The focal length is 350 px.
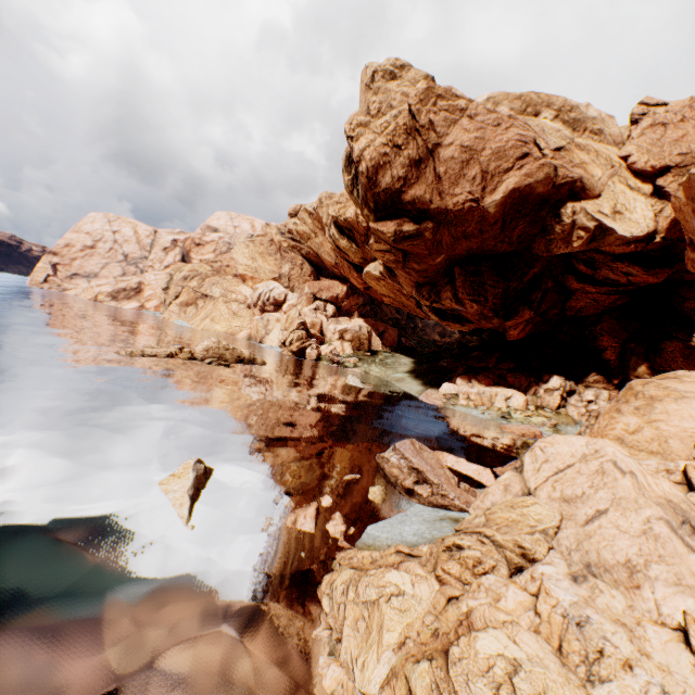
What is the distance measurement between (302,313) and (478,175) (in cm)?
4360

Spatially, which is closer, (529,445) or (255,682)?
(255,682)

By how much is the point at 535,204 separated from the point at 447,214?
27.8 ft

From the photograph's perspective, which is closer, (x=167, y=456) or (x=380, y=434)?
(x=167, y=456)

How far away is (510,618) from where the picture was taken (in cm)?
689

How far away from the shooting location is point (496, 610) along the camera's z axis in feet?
23.1

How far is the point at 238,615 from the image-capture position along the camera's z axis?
8.66 meters

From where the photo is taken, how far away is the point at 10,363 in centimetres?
2486

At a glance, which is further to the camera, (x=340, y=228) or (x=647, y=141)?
(x=340, y=228)

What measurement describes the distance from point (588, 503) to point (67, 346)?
41.6 meters

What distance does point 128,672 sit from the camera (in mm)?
6906

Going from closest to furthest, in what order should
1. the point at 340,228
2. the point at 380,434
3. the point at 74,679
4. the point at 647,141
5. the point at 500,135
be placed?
the point at 74,679 < the point at 380,434 < the point at 500,135 < the point at 647,141 < the point at 340,228

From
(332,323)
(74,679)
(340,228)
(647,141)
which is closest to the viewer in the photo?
(74,679)

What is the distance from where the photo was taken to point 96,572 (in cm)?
904

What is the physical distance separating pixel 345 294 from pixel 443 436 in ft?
167

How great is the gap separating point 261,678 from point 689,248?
42.2m

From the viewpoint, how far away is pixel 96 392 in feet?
73.8

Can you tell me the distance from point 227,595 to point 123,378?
23.2m

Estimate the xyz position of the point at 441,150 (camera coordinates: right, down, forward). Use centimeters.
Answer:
(897, -1882, 3319)

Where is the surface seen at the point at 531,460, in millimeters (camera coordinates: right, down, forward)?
(5057, 3118, 9547)

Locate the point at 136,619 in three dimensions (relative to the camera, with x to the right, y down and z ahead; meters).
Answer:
(-4.87, 6.27, 8.01)

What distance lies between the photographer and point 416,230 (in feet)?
120

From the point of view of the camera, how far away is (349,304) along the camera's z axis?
76.9 meters
